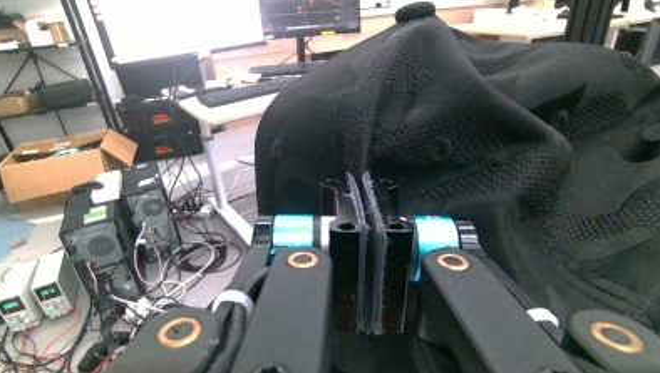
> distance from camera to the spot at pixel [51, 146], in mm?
2157
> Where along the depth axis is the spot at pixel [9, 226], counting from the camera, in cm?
188.2
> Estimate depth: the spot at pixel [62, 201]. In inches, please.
79.6
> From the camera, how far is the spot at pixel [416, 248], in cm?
8.2
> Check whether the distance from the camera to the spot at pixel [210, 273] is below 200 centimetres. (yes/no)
Yes.
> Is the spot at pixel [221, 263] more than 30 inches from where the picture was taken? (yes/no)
Yes.
